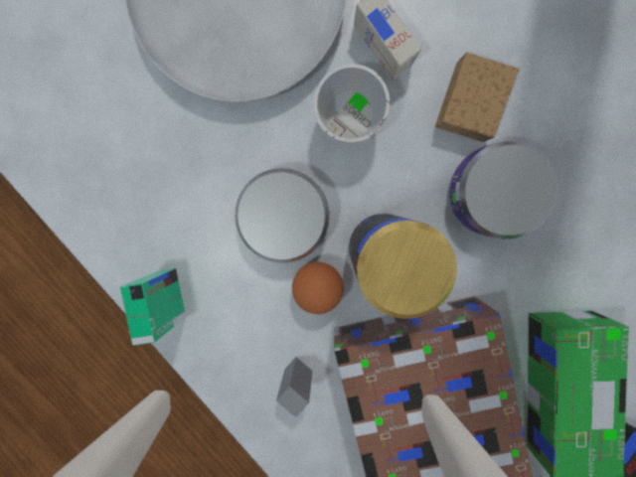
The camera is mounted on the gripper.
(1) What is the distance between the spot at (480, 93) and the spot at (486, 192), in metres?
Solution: 0.085m.
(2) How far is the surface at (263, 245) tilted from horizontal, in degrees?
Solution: 0°.
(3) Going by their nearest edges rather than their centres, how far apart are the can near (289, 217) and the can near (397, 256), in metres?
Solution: 0.024m.
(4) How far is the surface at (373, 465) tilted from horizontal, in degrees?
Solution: 0°.
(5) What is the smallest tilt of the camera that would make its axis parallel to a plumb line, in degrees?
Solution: 7°.
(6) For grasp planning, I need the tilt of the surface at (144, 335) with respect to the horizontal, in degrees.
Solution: 0°.
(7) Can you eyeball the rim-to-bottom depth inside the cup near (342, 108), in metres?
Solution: 0.043m.
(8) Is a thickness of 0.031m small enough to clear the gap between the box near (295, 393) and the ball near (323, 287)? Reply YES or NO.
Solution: YES.
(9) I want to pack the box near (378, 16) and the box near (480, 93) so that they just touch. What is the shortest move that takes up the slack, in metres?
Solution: 0.038m.
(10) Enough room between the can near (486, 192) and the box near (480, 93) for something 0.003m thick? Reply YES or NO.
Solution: YES.
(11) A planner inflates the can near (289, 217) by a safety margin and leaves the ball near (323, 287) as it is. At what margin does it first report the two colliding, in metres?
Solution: 0.007m.
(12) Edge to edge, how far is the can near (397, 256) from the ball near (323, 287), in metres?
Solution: 0.015m.
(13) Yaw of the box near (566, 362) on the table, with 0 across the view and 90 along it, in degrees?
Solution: 87°.
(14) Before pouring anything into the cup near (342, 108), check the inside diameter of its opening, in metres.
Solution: 0.056m.
